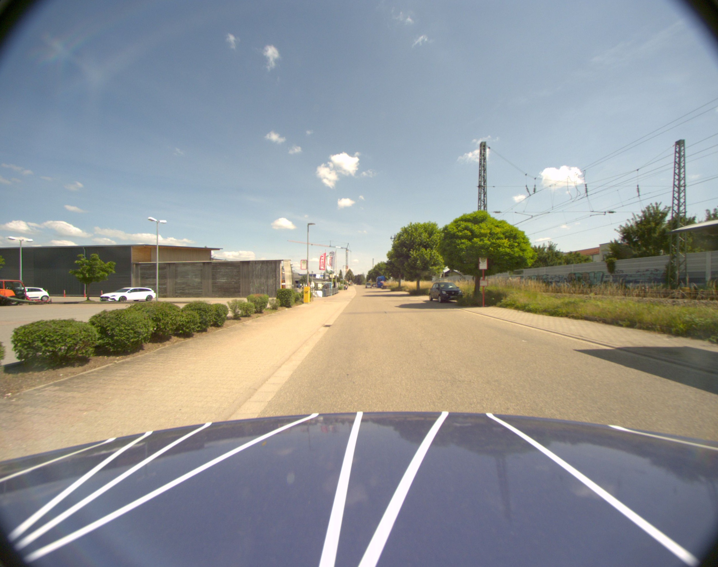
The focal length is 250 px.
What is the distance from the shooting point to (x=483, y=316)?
1178 centimetres

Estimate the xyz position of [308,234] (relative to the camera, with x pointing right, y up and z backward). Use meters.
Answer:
(-4.16, 4.13, -20.19)

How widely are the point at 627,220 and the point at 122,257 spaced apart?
6406cm

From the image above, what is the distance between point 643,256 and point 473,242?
2525 cm

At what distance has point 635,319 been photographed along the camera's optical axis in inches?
295

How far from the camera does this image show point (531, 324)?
925 centimetres

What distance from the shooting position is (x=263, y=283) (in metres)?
33.1

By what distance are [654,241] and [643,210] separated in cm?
388

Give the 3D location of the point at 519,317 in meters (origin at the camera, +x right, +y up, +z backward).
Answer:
(7.03, -1.37, -11.14)

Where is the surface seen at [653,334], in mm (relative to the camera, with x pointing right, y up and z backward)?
(8016, -1317, -6900)

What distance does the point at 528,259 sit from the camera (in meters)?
14.1

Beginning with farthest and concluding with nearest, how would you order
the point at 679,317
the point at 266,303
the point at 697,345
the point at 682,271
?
the point at 682,271
the point at 266,303
the point at 679,317
the point at 697,345

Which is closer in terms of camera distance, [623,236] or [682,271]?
[682,271]

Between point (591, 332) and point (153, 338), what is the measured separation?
11779mm

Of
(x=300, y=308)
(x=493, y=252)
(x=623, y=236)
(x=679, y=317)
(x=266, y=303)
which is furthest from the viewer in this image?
(x=623, y=236)

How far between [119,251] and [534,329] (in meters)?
48.9

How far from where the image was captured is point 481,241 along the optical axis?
14.4 metres

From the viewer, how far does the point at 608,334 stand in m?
7.30

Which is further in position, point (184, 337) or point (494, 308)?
point (494, 308)

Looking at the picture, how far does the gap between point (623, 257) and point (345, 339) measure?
3475 cm

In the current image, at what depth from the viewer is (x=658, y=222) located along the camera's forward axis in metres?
25.6

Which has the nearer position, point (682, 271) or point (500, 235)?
point (500, 235)

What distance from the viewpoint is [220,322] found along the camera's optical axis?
8160 mm
